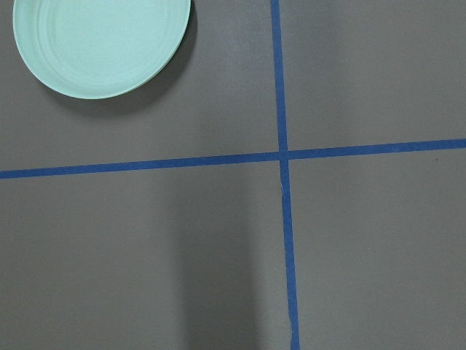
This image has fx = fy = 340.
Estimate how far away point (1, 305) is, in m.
0.429
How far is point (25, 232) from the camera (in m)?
0.431
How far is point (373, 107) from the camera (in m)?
0.380
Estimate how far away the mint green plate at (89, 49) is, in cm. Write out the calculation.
Real size ≈ 19.9 cm
Edges: (19, 49), (175, 49)
Size in the image = 175 − 19 = 156 px
Distance from the camera = focal length × real size ÷ size in the image = 340 × 19.9 ÷ 156 = 43.4 cm
